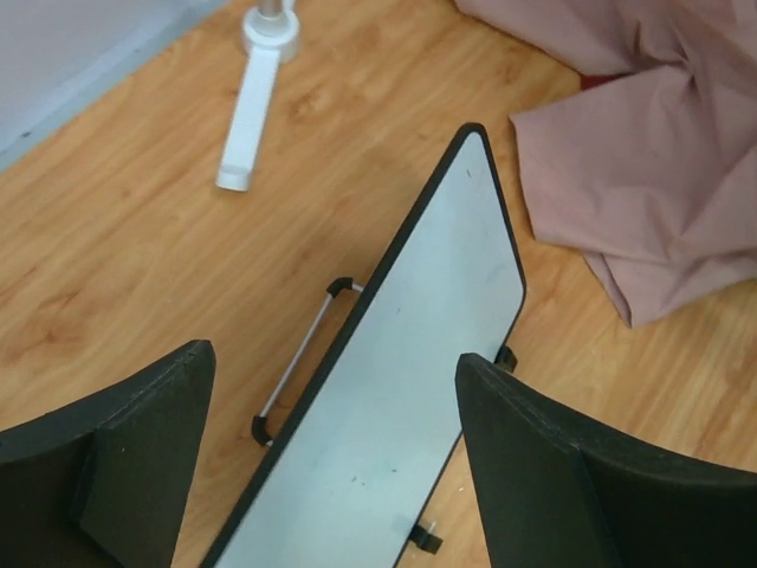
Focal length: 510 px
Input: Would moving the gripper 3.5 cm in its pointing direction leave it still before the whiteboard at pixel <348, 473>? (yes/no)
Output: no
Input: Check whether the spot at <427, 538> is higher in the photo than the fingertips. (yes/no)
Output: no
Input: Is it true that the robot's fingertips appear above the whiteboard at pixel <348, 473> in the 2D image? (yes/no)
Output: yes
